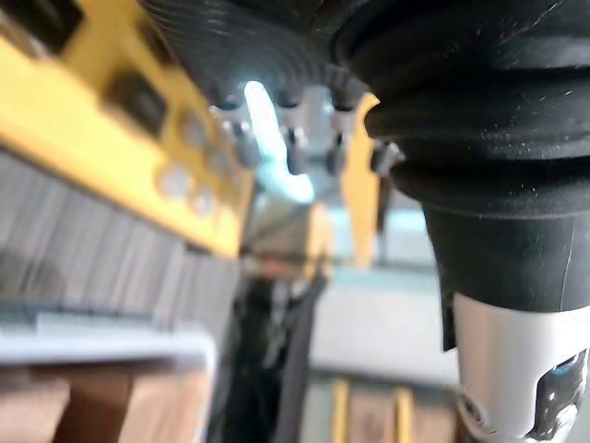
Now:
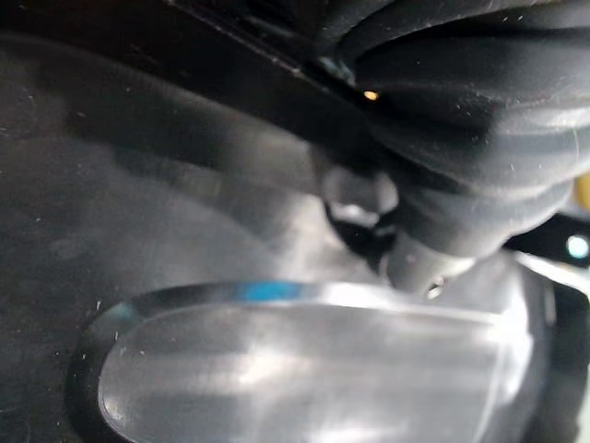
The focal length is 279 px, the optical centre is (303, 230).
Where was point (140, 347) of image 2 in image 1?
out of view
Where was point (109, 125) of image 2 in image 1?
out of view
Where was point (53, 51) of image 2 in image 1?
out of view
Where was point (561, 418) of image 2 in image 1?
out of view
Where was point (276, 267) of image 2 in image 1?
out of view
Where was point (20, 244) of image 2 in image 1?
out of view
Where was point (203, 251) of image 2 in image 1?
out of view
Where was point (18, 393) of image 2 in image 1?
out of view
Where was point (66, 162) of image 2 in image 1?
out of view
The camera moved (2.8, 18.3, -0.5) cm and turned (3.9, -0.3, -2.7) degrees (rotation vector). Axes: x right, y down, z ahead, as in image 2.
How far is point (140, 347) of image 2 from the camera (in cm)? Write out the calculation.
In image 1: out of view, so can't triangulate
Depth: about 8.6 cm
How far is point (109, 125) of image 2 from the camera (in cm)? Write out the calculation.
In image 1: out of view, so can't triangulate
Depth: about 6.9 cm
